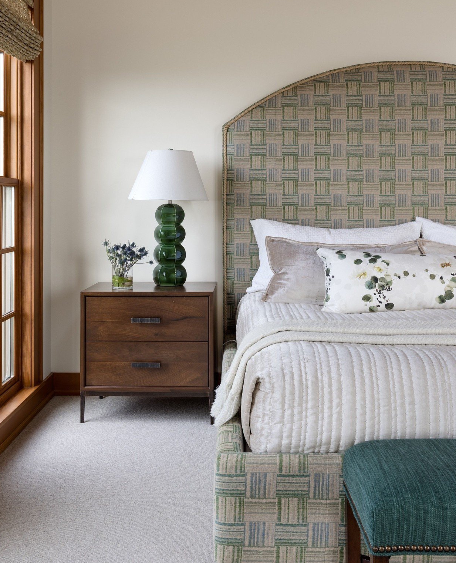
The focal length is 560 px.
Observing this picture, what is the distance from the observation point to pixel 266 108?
3.24 m

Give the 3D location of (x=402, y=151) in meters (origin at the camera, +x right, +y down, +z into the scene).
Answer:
(1.02, -0.77, 3.26)

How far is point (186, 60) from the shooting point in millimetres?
3275

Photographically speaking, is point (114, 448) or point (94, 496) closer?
point (94, 496)

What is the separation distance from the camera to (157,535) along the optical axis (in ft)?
6.21

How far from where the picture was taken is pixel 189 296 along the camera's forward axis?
9.44 ft

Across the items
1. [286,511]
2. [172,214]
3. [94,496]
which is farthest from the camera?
[172,214]

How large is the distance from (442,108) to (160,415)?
7.88 ft

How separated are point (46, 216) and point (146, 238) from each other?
0.60 metres

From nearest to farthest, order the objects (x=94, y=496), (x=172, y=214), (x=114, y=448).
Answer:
(x=94, y=496)
(x=114, y=448)
(x=172, y=214)

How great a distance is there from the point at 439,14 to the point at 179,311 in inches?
91.6

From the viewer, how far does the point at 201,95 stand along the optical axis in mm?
3288

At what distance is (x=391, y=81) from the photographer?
10.6 ft

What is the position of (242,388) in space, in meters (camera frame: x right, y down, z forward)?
(0.05, 0.35, 1.82)

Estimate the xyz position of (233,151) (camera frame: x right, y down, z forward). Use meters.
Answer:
(0.03, -0.77, 3.26)

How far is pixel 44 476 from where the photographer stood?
231 cm

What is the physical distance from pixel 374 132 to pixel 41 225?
201 cm

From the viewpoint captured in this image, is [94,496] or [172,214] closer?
[94,496]

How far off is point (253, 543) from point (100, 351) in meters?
1.51

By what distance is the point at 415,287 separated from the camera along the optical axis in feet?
8.18

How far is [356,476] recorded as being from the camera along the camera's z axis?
141 centimetres

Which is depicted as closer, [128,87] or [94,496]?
[94,496]

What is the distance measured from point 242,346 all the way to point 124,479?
31.8 inches
